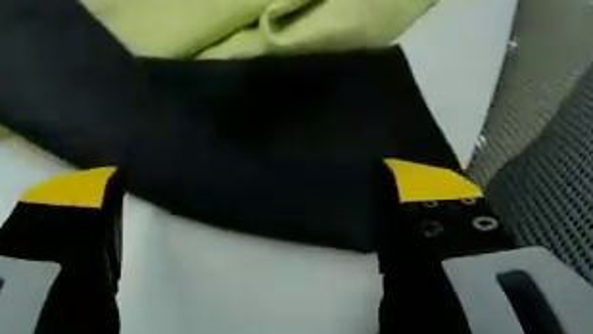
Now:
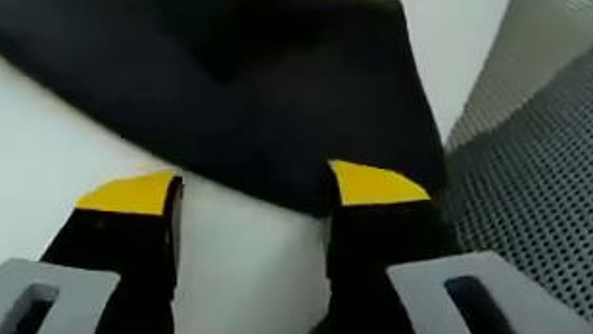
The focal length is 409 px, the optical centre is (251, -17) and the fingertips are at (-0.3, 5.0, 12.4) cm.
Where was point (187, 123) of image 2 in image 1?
[221, 190]
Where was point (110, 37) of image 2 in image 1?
[141, 124]
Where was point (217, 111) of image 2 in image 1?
[247, 176]
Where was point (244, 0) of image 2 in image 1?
[254, 72]
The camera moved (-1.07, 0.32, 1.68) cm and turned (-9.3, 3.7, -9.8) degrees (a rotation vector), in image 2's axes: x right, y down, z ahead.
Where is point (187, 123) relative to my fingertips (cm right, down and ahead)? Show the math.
Same point in image 1: (221, 190)
Lens distortion: too large to triangulate
Estimated depth ≈ 13.0 cm
Right of the camera ≈ -2.1 cm
Down from the camera ≈ 4.7 cm
From the fingertips = (right, down, depth) − fingertips = (-2.1, 4.7, 13.0) − (-0.3, 5.0, 12.4) = (-1.8, -0.3, 0.6) cm
Between the fingers? maybe
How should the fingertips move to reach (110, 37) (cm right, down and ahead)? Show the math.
Same point in image 1: (141, 124)
Lens distortion: too large to triangulate
Estimated depth ≈ 13.8 cm
Right of the camera ≈ -5.0 cm
Down from the camera ≈ 1.9 cm
From the fingertips = (right, down, depth) − fingertips = (-5.0, 1.9, 13.8) − (-0.3, 5.0, 12.4) = (-4.7, -3.1, 1.4) cm
Between the fingers? no
